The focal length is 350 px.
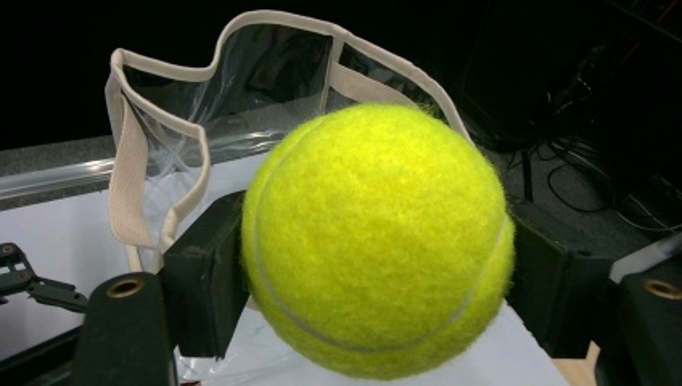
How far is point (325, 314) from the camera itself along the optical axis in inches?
2.68

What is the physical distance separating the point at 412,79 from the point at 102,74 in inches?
44.87

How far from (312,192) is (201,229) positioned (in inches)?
1.10

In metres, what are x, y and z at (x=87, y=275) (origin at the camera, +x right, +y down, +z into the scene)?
(-0.247, 0.082, 0.339)

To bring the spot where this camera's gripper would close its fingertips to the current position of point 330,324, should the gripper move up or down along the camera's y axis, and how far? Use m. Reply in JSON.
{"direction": "down", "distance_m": 0.019}

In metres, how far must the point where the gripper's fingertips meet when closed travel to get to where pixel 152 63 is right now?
0.214

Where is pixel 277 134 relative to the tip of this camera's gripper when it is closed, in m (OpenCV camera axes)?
(-0.088, -0.080, 0.329)

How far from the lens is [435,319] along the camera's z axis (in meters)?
0.068

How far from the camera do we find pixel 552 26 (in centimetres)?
128.2

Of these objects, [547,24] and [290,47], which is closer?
[290,47]

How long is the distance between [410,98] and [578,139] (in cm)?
183.5

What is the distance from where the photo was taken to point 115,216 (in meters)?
0.225

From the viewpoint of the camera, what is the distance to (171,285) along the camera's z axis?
2.67 inches

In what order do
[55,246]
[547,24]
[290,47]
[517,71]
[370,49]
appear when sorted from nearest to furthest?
[370,49] < [290,47] < [55,246] < [547,24] < [517,71]

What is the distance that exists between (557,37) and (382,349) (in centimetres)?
157.5

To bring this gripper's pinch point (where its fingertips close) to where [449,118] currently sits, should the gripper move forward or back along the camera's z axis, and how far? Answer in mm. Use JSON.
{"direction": "forward", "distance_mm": 147}

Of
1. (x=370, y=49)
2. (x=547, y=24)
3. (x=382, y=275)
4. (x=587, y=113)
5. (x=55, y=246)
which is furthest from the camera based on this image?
(x=587, y=113)

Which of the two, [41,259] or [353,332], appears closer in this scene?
[353,332]

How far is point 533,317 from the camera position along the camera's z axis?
7.8 cm

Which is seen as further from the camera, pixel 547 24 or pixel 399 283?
pixel 547 24

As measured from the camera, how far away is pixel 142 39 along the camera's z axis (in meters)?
1.028

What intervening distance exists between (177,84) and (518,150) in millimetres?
1644

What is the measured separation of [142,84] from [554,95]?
1761 millimetres

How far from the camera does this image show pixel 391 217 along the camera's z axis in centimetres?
6.5

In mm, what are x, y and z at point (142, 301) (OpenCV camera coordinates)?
(-34, 19, 60)

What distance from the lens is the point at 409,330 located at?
0.222 ft

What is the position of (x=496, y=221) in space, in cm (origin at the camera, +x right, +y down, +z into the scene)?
(3.3, 0.6, 7.5)
